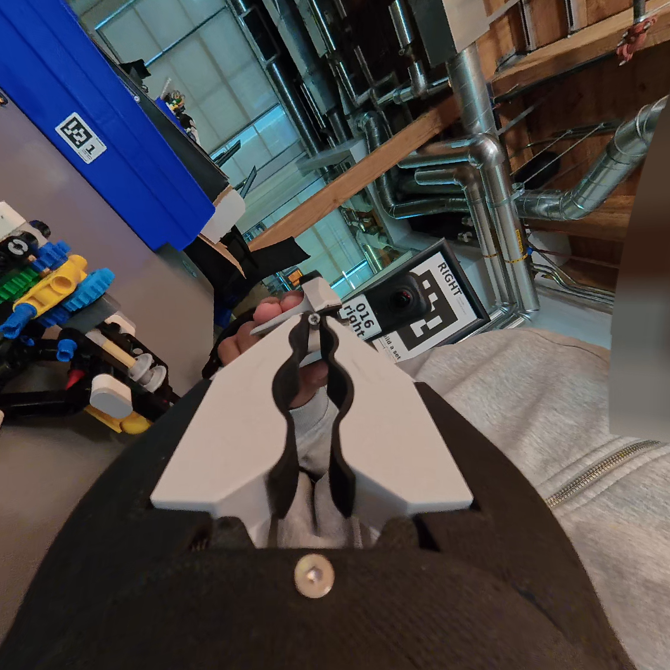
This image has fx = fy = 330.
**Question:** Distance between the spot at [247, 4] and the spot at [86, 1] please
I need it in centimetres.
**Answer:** About 223.3 cm

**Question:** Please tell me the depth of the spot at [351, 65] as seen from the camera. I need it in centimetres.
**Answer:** About 409.4 cm

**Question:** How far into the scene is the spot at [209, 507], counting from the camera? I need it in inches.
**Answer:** About 2.4 in

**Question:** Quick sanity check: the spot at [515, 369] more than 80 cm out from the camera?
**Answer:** No

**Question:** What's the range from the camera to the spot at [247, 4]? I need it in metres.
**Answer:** About 5.143 m

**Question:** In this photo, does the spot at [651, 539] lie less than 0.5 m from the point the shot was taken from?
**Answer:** Yes

